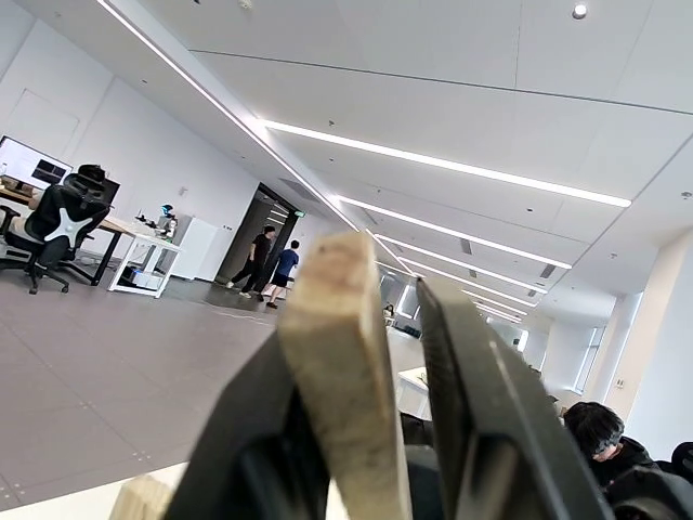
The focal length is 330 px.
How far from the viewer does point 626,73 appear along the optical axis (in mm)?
1682

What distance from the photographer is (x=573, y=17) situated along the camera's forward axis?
5.120ft

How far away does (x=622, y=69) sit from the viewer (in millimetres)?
1676

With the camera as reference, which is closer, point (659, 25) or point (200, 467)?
point (200, 467)

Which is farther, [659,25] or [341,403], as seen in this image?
[659,25]

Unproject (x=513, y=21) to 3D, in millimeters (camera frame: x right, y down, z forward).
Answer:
(794, -1322, 1684)

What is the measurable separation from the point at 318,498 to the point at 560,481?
1.70 inches

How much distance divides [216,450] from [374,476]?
3.6 centimetres

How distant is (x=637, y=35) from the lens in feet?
4.92

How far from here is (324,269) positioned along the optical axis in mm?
67

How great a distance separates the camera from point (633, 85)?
1.72m

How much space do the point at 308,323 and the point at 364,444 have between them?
3.0 cm

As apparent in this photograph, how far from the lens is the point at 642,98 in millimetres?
1759

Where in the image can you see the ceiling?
[432, 87]

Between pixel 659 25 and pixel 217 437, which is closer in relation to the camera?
pixel 217 437

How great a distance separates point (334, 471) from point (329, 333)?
35 mm

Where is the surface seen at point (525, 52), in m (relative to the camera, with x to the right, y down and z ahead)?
(0.919, -1.247, 1.816)

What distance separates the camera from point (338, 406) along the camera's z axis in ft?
0.20
